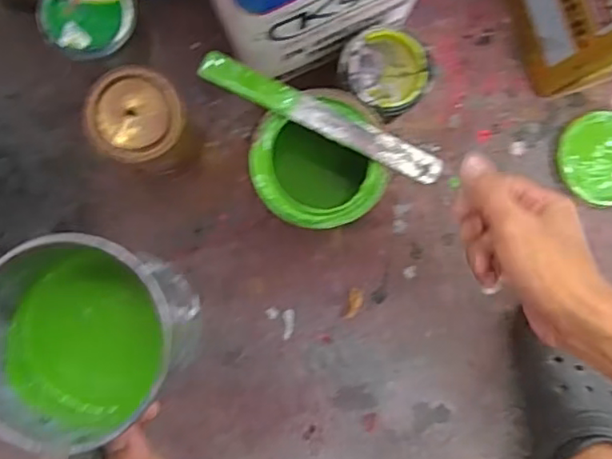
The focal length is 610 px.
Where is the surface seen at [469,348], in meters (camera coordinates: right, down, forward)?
(0.163, 0.118, 0.605)

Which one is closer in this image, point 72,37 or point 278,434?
point 72,37

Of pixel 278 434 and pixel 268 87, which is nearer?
pixel 268 87

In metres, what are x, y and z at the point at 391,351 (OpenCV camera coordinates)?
(0.085, 0.122, 0.605)

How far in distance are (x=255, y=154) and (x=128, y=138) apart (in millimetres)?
98

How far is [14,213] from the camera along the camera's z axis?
574 millimetres

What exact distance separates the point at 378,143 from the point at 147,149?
18.0 centimetres

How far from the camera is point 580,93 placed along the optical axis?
61.4 centimetres

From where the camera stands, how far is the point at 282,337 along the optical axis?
23.65 inches

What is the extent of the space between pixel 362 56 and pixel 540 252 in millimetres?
220

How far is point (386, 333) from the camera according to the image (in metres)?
0.605

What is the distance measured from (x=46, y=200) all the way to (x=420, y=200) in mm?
361

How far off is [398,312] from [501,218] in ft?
0.698

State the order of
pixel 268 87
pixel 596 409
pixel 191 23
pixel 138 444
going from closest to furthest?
pixel 138 444 < pixel 268 87 < pixel 596 409 < pixel 191 23

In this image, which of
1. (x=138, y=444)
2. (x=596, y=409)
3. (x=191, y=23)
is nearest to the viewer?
(x=138, y=444)

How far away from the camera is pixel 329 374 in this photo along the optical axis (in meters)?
0.604

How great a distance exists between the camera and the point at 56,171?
0.587 metres

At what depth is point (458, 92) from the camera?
613 millimetres

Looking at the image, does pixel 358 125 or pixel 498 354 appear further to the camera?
pixel 498 354

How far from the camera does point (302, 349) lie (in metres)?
0.602

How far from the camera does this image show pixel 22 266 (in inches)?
10.12

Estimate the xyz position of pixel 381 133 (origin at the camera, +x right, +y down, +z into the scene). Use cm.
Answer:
(5.8, -7.5, 47.2)

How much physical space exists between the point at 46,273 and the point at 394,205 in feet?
1.289
